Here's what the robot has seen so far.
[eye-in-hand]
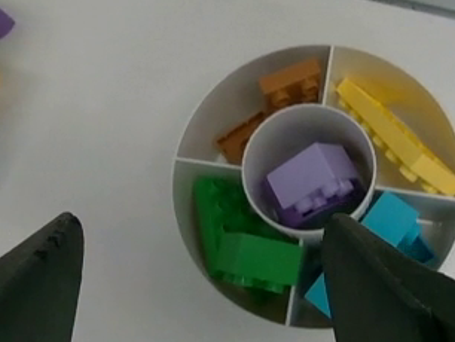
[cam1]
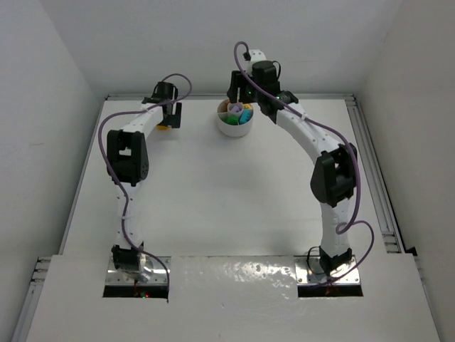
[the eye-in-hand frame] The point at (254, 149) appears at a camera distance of 28.4 cm.
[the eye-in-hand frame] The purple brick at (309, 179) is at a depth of 28.1 cm.
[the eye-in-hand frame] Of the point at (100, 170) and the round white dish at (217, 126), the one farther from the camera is the point at (100, 170).
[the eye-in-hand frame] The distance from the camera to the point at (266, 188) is 28.9 cm.
